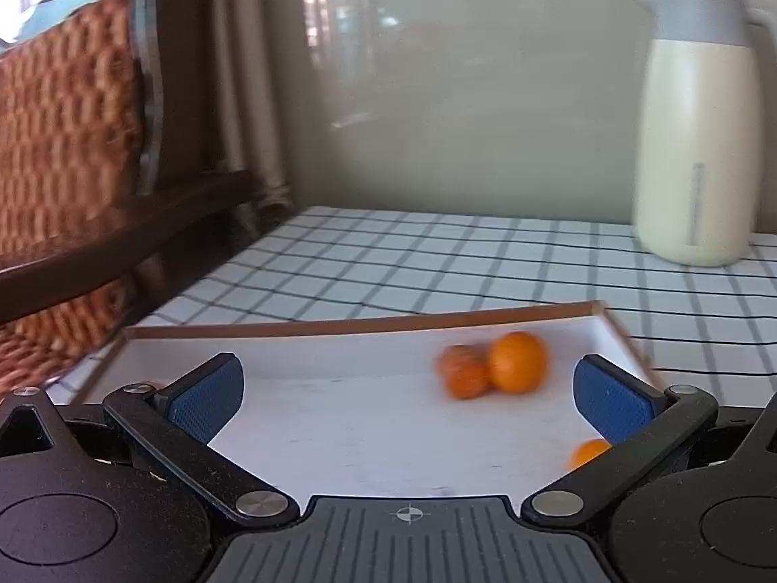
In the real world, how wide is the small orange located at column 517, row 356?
3.7cm.
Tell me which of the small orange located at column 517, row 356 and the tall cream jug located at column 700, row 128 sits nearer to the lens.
The small orange.
